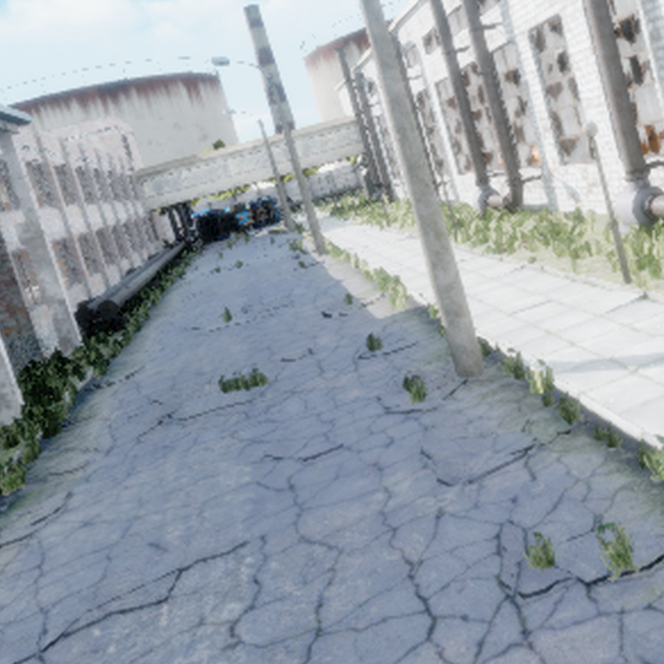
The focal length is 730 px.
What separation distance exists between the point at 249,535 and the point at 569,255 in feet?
39.7

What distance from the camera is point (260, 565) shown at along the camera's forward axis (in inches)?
339

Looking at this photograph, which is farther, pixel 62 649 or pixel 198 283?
pixel 198 283

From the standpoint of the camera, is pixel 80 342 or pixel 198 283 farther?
pixel 198 283

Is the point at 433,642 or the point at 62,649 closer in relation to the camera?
the point at 433,642

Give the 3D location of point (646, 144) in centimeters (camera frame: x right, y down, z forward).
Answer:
(1134, -673, 2415)

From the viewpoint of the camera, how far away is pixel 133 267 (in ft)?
159

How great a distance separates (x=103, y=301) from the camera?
96.3 feet

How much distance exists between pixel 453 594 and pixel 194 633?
261cm

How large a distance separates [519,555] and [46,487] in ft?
30.9

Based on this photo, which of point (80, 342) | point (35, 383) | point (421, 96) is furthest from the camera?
point (421, 96)

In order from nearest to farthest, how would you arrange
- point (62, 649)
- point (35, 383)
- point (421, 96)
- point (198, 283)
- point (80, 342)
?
point (62, 649), point (35, 383), point (80, 342), point (198, 283), point (421, 96)

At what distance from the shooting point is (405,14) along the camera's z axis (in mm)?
37839

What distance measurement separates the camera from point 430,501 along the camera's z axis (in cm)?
861

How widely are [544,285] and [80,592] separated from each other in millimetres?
11244

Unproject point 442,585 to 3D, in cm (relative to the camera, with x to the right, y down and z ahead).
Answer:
(107, 228, 704)

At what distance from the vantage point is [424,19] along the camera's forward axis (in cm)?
3570

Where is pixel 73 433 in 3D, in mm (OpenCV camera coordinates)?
(-5254, 1956, 16876)

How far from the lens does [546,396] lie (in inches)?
391

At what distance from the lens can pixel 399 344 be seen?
50.4 feet

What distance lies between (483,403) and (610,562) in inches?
183

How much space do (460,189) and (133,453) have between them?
29.1 metres

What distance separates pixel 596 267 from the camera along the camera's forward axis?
1667 cm
